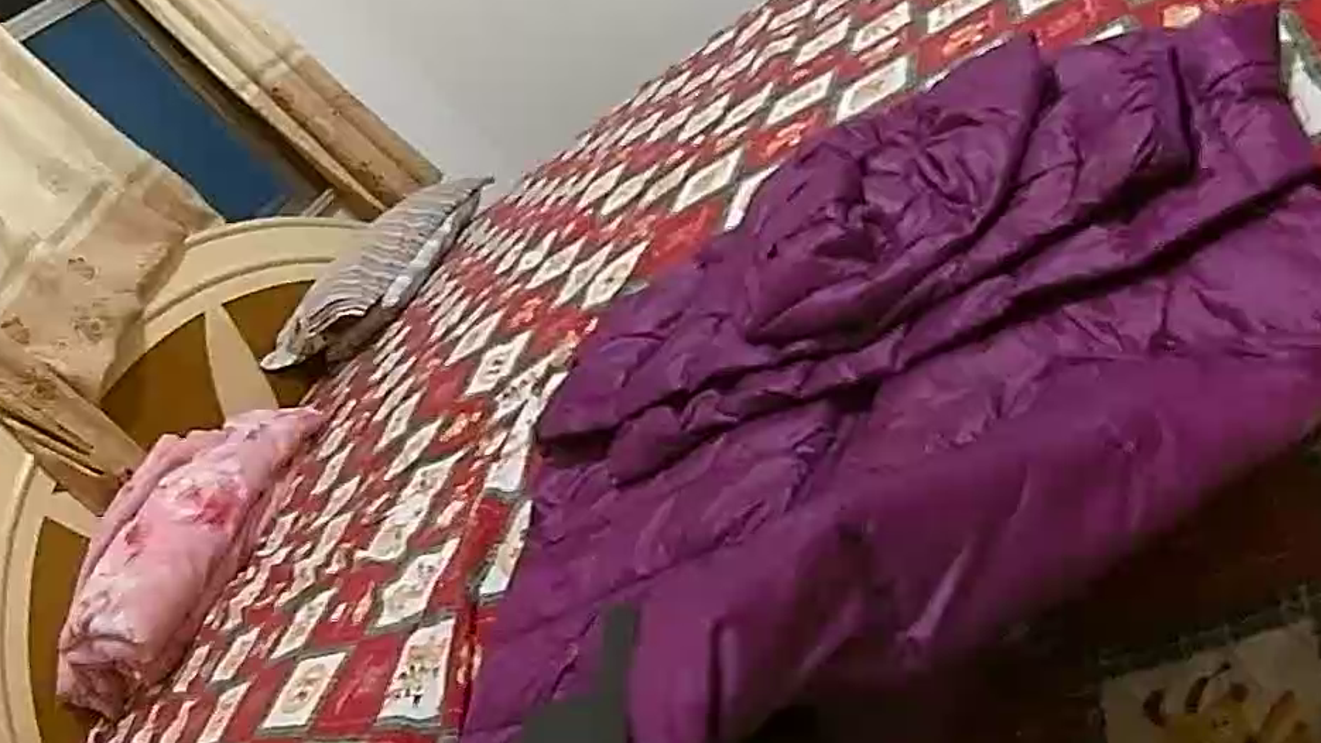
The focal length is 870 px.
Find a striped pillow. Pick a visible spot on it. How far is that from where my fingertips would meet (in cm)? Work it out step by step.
Where the fingertips would meet: pixel (668, 646), depth: about 12.9 cm
Striped pillow: pixel (387, 269), depth: about 173.3 cm
Ahead = object depth - fingertip depth = 173.3 - 12.9 = 160.4 cm
Right of the fingertips: about -57.1 cm
Down from the fingertips: about -32.6 cm
Total distance = sqrt(ahead^2 + right^2 + down^2) = sqrt(160.4^2 + (-57.1)^2 + (-32.6)^2) = 173.4 cm
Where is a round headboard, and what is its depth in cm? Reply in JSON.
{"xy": [20, 579], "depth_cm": 124.8}
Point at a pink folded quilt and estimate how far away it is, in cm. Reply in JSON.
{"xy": [175, 551], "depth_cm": 111.4}
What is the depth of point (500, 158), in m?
2.54
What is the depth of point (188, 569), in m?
1.11
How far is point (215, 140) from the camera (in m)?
2.11
